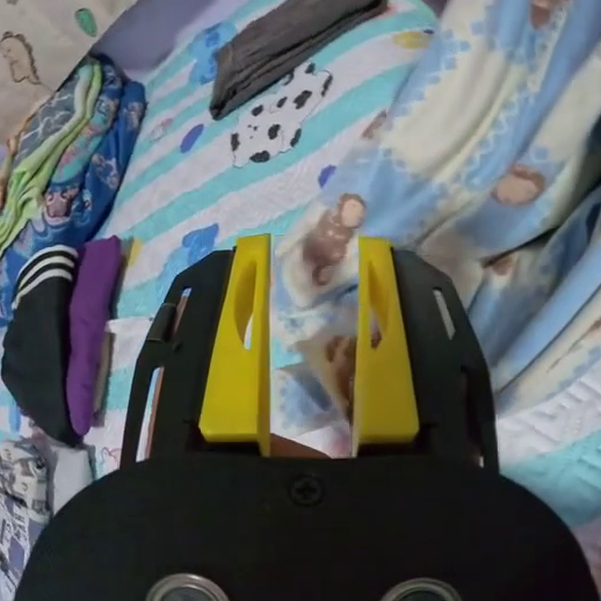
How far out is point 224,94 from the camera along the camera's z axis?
59.5 centimetres

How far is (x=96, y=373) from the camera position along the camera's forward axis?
1.746 feet

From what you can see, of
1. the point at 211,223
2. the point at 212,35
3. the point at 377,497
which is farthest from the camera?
the point at 212,35

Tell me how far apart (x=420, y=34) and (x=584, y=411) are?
1.834ft

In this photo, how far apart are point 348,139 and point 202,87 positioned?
594mm

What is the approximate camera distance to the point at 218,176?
55.5 centimetres

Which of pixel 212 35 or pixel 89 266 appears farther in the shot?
pixel 212 35

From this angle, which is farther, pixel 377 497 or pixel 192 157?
pixel 192 157

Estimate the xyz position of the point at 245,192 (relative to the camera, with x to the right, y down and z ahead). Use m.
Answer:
(-0.090, -0.172, 0.500)

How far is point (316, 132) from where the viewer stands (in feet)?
1.466

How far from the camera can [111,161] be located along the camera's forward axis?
0.780m

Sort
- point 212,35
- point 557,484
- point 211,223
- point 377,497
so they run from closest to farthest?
point 377,497, point 557,484, point 211,223, point 212,35

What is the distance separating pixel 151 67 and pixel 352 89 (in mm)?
947

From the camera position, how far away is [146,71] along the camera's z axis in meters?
0.917

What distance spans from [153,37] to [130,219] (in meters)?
0.695

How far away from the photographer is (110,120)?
800 mm

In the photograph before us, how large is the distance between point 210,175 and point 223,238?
166mm

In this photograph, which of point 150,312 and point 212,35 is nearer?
point 150,312

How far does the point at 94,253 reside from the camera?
23.50 inches

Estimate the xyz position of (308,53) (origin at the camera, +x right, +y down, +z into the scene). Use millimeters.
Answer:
(10, -465, 505)

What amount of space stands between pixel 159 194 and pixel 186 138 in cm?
15.4

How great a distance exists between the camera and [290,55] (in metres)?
0.519

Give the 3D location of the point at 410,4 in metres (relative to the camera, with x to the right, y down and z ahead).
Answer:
(0.208, -0.550, 0.424)
